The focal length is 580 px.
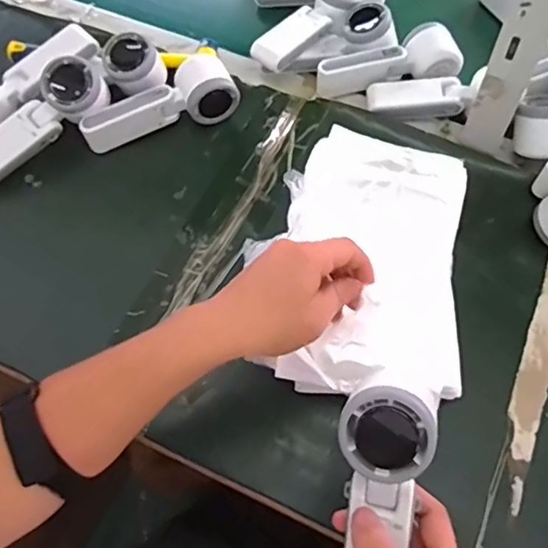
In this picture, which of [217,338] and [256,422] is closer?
[217,338]

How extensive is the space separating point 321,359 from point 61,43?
1.484ft

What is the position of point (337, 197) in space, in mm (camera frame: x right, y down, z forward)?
(59, -70, 535)

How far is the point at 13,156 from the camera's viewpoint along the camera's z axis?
1.980 ft

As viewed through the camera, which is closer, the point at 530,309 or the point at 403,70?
the point at 530,309

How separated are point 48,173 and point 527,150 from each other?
508mm

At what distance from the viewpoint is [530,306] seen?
0.541m

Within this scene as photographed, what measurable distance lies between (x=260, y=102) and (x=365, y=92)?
12.3cm

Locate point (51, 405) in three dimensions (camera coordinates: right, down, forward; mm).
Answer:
(-139, 82, 372)

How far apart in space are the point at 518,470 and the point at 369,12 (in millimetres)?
509

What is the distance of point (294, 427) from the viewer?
53.2 centimetres

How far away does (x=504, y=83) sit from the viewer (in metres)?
0.538

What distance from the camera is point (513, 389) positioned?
0.504 meters

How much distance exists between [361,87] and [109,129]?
28.7cm

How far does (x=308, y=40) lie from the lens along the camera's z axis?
668 millimetres

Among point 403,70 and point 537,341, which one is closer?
point 537,341

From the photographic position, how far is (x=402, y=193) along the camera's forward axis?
538 millimetres

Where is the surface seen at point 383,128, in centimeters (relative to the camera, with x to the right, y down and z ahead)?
(12.1, -16.0, 63.3)

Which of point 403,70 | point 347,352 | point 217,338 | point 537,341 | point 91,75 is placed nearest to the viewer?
point 217,338

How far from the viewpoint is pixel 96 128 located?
2.022 feet

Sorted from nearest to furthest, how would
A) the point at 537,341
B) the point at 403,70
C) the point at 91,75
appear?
the point at 537,341
the point at 91,75
the point at 403,70

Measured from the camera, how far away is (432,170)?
54.5cm

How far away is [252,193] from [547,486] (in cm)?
37.5
